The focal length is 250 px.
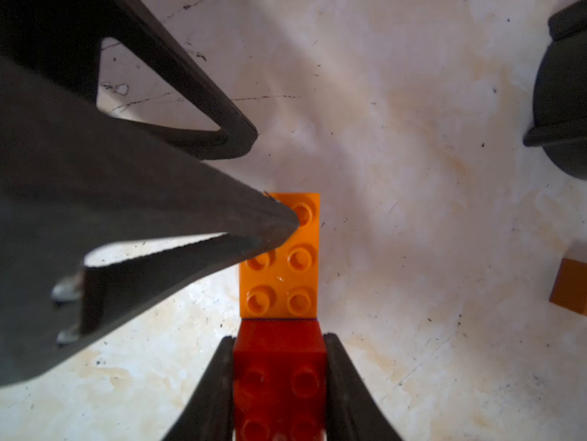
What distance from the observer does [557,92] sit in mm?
161

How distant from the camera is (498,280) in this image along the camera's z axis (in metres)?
0.184

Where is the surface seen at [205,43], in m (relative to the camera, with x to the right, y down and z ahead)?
(-0.051, -0.094, 0.136)

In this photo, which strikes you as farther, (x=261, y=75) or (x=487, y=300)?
(x=487, y=300)

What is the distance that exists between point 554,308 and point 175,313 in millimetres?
267

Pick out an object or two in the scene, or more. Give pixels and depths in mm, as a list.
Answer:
- orange block (280, 263): 98 mm
- red block (279, 381): 81 mm

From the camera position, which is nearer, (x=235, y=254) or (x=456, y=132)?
(x=235, y=254)

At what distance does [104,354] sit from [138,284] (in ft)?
0.423

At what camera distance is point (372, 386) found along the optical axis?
7.08 inches

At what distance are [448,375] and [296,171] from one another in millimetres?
174

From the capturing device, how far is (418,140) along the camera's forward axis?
163 mm

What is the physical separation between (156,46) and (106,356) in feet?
0.551

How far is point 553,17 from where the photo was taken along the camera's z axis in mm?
166

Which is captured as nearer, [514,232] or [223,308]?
[223,308]

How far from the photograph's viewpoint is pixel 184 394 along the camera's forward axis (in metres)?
0.160

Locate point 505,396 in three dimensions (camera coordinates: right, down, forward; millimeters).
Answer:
(157, 122, 198)

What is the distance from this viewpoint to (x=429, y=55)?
0.157 meters

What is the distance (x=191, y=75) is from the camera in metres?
0.086
